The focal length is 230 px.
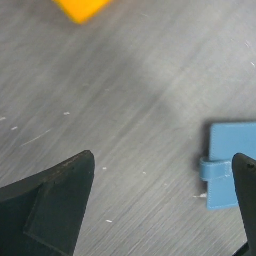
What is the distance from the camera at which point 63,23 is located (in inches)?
9.17

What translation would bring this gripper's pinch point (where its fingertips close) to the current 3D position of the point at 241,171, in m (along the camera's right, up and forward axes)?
(0.040, -0.006, -0.028)

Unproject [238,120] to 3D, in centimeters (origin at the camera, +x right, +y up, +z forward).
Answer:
(12.8, 0.8, 25.1)

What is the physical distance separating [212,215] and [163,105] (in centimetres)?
15.7

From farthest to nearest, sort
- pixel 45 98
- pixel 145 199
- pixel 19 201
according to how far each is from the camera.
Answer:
pixel 145 199, pixel 45 98, pixel 19 201

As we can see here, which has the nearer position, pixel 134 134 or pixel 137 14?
pixel 137 14

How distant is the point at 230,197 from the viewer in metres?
0.262

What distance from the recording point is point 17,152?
0.869 ft

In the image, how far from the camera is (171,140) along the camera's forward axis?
0.258 m

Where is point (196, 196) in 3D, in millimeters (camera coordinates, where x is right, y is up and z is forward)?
(85, -84, 275)

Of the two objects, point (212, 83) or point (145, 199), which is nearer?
point (212, 83)

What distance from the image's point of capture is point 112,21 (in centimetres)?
23.1

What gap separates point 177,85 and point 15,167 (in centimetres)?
19.5

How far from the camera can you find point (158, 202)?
27.7cm

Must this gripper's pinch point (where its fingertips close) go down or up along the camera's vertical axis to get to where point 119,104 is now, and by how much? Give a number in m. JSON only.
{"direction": "up", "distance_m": 0.043}

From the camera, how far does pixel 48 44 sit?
238mm

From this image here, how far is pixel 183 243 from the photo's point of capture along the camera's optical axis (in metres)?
0.291

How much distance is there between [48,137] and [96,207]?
0.097m

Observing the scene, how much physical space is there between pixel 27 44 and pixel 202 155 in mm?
215

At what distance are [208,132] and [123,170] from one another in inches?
4.23

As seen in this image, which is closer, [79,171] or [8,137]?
[79,171]

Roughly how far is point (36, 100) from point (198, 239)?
0.839ft

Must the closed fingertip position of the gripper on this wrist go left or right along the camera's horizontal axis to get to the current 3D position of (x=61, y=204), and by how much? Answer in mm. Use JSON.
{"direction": "left", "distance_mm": 51}

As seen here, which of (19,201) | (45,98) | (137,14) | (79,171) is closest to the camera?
(19,201)

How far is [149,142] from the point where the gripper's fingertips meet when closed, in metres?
0.112

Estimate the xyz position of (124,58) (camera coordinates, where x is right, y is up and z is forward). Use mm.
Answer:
(-2, 70, 239)

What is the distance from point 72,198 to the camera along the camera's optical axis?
120 mm
